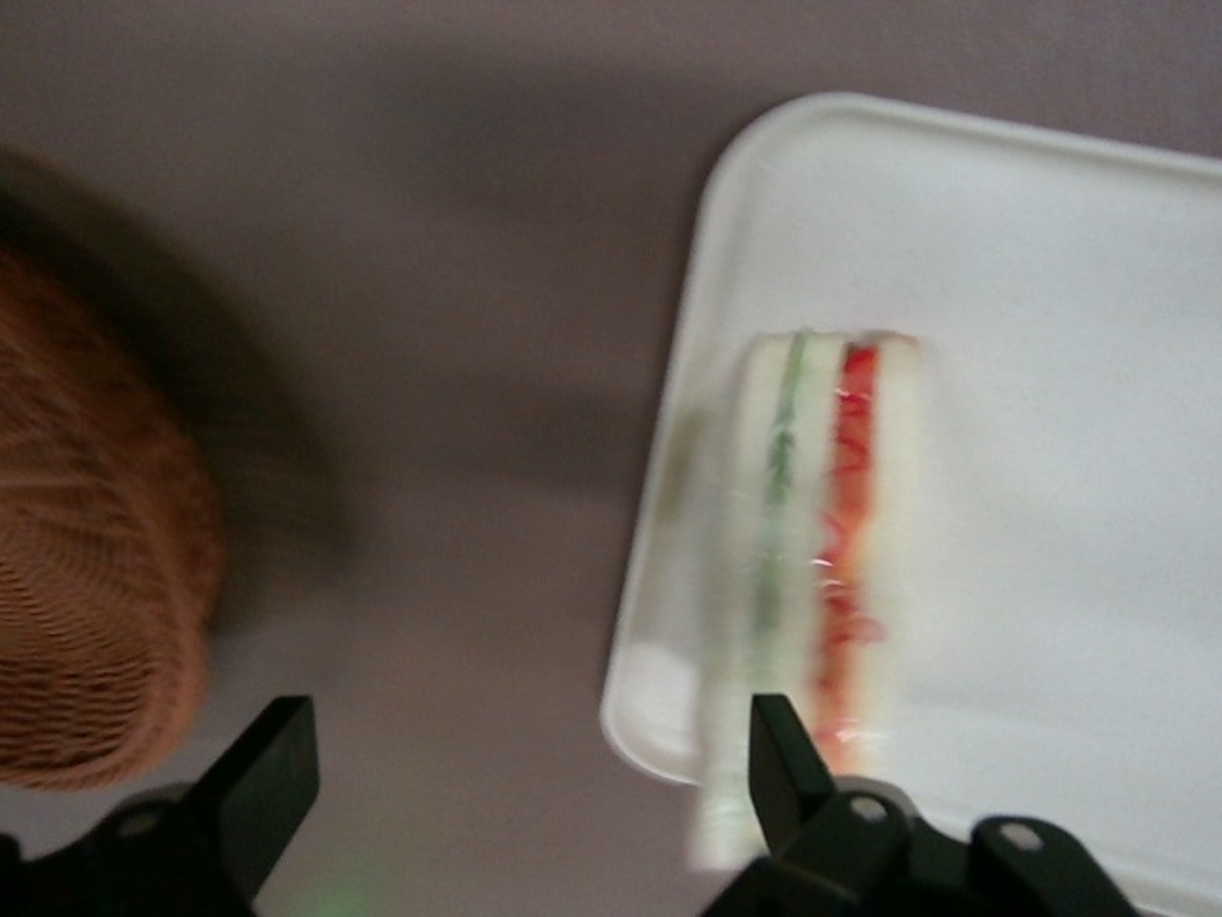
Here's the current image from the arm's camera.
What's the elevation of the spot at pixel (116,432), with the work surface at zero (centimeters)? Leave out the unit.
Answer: 5.4
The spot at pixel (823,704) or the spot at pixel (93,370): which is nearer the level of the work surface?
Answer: spot at pixel (93,370)
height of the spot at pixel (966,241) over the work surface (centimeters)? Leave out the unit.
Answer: 0.0
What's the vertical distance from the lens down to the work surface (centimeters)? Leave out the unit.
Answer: 23.2
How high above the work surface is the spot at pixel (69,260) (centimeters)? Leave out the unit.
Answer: 0.0
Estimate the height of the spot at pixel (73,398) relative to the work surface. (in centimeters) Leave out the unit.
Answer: 5.9
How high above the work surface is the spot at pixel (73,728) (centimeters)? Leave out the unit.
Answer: 3.9
